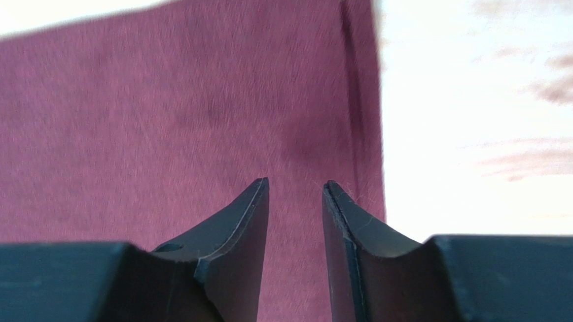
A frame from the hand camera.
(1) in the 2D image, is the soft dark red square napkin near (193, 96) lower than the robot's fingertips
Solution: no
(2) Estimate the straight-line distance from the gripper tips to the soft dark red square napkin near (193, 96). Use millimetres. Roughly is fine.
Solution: 71
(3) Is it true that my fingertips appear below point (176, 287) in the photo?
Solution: no
